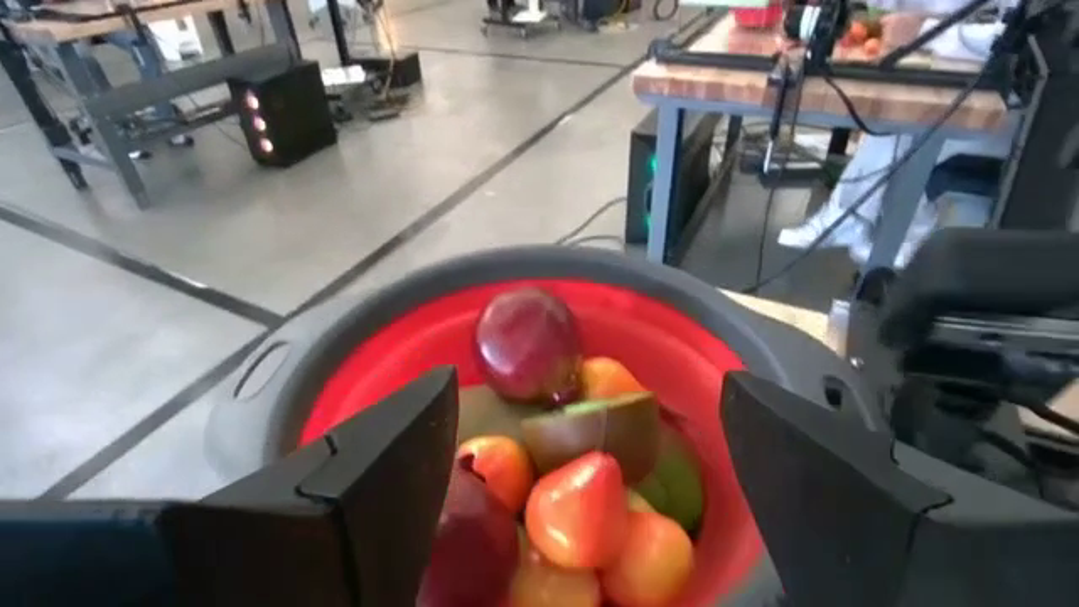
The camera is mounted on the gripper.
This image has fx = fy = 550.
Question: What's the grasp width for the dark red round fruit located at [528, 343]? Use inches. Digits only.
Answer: 1.6

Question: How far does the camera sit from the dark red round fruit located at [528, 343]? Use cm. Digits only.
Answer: 21.3

